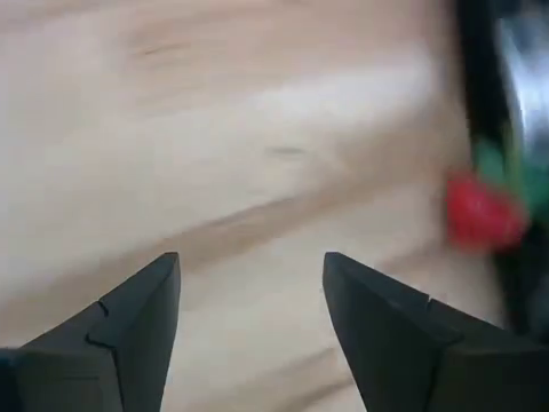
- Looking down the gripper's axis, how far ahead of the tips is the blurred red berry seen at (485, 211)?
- 2.6 inches
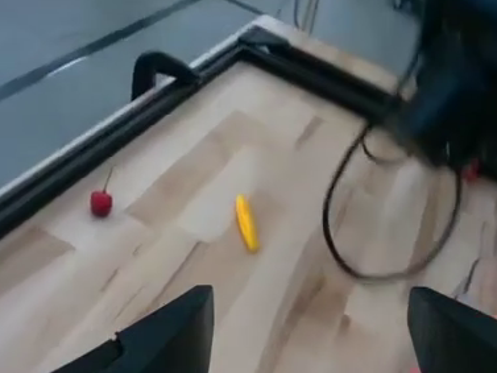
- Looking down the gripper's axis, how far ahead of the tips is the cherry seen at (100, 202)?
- 10.2 inches
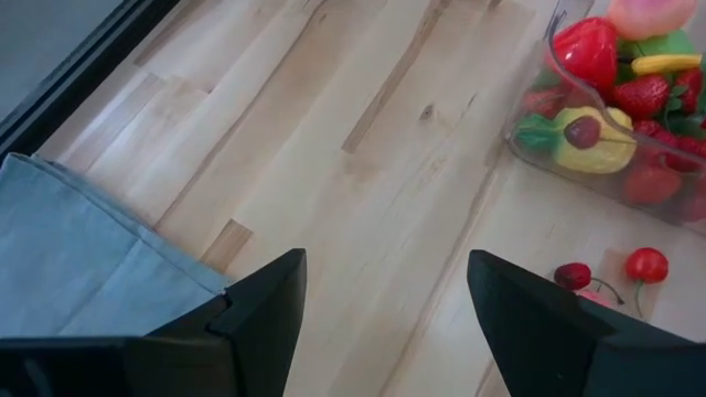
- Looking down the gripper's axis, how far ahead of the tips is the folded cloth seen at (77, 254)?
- 5.5 inches
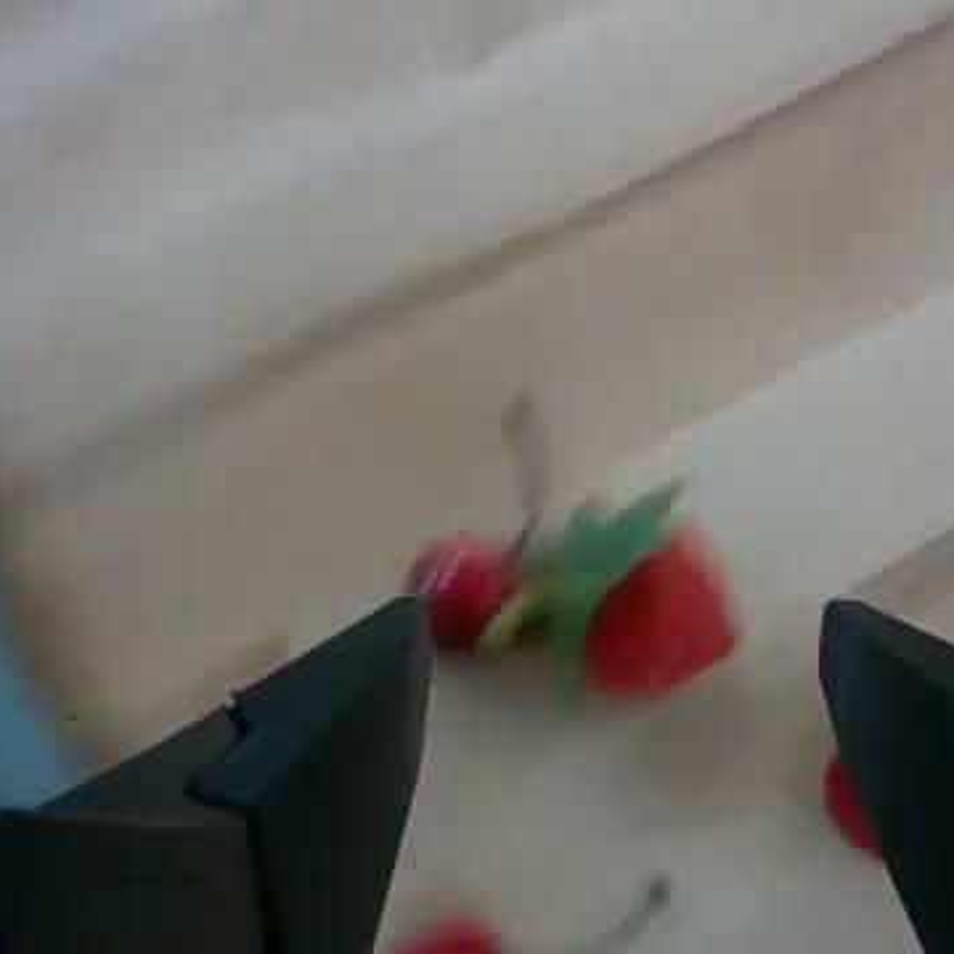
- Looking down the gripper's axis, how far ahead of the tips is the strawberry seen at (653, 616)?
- 1.2 inches
